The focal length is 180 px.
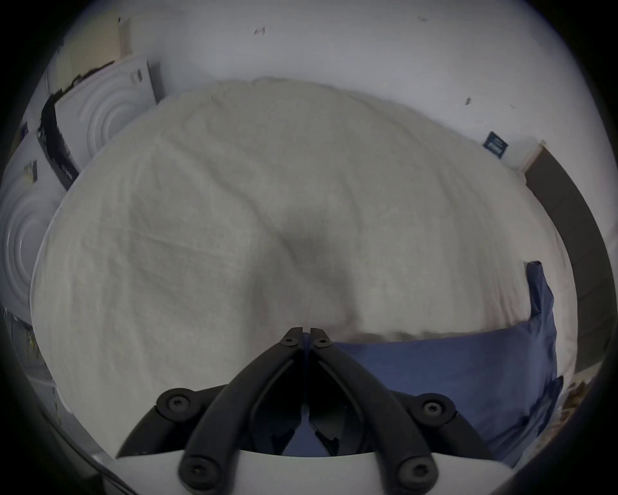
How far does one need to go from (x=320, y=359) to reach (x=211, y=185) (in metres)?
0.215

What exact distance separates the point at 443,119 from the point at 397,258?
0.936m

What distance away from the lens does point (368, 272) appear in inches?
6.38

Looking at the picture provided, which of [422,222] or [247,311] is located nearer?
[247,311]

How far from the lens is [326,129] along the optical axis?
11.47 inches

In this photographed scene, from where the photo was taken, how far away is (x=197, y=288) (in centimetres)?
14.0

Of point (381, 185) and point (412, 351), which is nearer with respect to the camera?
point (412, 351)

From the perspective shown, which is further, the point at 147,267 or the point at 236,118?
the point at 236,118

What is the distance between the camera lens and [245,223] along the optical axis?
0.570ft

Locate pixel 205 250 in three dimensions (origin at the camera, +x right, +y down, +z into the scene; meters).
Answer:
(-0.098, 0.002, 0.157)

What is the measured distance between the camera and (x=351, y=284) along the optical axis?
15.5 cm

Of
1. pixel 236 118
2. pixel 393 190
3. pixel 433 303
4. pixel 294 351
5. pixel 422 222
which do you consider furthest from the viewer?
pixel 236 118

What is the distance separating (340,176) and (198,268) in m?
0.194

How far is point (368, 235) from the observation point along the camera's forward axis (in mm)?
181

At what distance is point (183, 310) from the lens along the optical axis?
5.12 inches

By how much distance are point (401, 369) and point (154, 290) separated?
23.4 cm

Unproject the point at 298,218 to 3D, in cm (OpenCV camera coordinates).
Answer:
(-1.1, -3.0, 18.2)

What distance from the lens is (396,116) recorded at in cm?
42.2

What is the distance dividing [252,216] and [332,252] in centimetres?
8.7

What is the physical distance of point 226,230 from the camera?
168mm

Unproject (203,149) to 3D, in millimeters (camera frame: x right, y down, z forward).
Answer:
(-167, -156, 231)

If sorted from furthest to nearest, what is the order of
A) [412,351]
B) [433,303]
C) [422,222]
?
[422,222], [433,303], [412,351]

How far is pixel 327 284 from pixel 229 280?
84 mm
